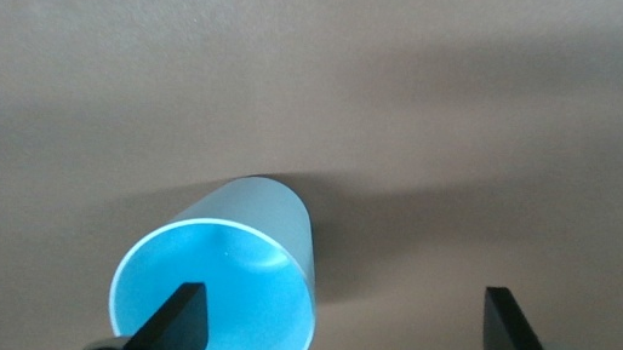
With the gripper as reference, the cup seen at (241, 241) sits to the left.
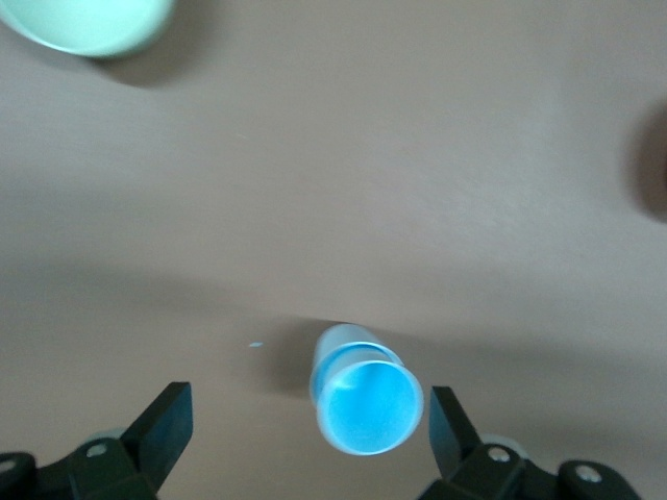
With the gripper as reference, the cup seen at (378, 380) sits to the right.
